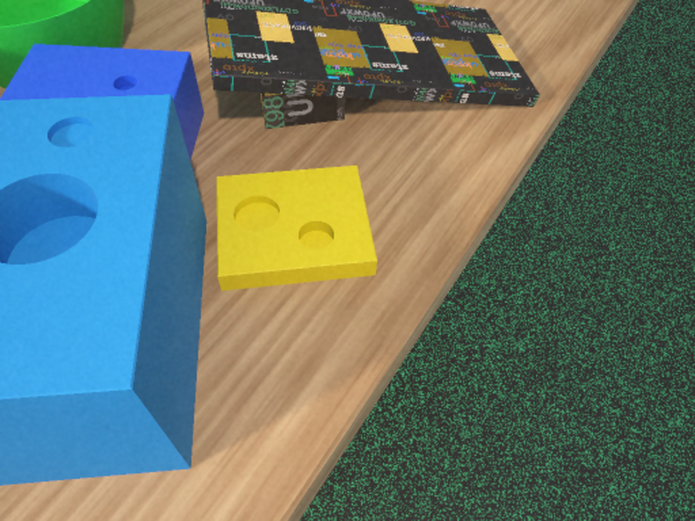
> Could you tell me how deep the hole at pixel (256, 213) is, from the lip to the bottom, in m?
0.005 m.
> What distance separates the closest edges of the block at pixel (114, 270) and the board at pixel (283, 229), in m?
0.007 m.
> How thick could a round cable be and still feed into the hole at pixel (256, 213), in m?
0.022 m.
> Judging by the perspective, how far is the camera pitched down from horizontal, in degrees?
55°.
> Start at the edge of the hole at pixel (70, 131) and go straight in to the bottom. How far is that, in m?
0.003 m.
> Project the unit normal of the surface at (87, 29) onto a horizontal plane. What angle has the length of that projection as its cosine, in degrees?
12°.
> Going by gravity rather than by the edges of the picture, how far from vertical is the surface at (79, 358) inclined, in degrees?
90°.
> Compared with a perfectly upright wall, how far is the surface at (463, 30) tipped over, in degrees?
79°.
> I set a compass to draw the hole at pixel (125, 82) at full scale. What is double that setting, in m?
0.011 m.
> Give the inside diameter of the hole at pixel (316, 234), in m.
0.017 m.
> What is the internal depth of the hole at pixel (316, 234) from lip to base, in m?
0.007 m.
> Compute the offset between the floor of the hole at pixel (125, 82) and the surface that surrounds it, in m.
0.006 m.
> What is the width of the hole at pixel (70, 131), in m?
0.016 m.
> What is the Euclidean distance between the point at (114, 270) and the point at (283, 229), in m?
0.102 m.
